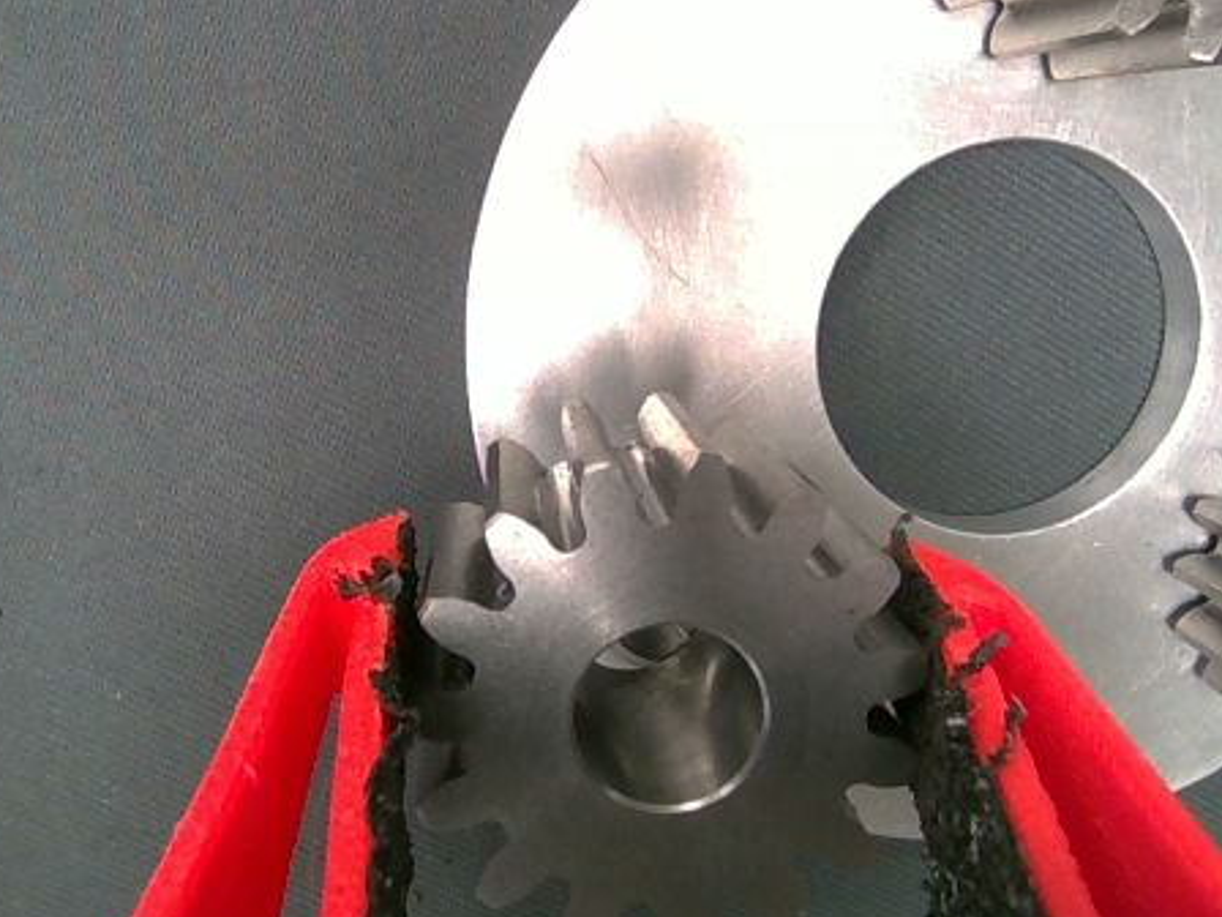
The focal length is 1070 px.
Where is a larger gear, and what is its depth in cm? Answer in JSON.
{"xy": [631, 544], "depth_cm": 8.1}
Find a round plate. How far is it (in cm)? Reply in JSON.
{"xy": [759, 66], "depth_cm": 13.5}
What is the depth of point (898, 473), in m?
0.148
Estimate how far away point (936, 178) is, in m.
0.143
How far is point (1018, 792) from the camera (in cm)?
7.1
